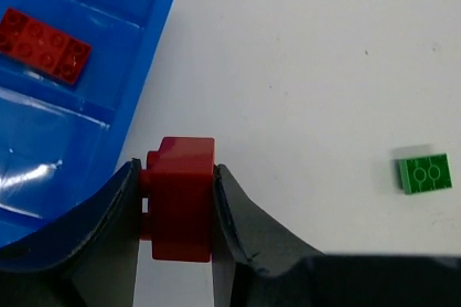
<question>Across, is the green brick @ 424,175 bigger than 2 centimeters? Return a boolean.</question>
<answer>true</answer>
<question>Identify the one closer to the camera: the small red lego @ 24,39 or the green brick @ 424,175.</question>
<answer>Of the two, the small red lego @ 24,39 and the green brick @ 424,175, the one nearest the camera is the small red lego.</answer>
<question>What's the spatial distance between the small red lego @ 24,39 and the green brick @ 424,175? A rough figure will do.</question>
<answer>A straight line from the small red lego @ 24,39 to the green brick @ 424,175 would be 35 centimeters long.</answer>
